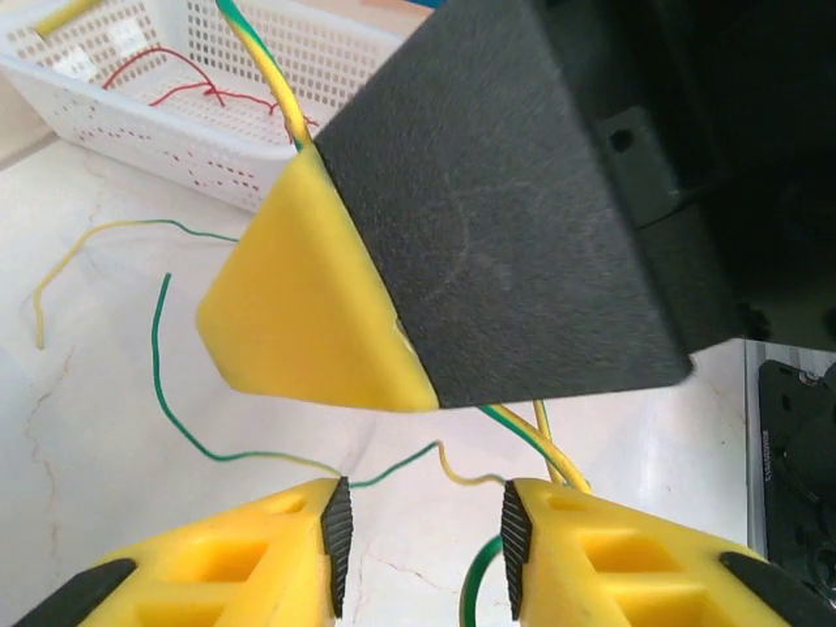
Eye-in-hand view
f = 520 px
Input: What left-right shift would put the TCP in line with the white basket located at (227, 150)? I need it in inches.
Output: Best guess: 6.0 in left.
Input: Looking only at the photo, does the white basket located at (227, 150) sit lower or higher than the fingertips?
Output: In the photo, the white basket located at (227, 150) appears higher than the fingertips.
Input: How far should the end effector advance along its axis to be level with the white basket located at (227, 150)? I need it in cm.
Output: 34.0 cm from the fingertips.
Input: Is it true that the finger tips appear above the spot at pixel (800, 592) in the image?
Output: Yes.
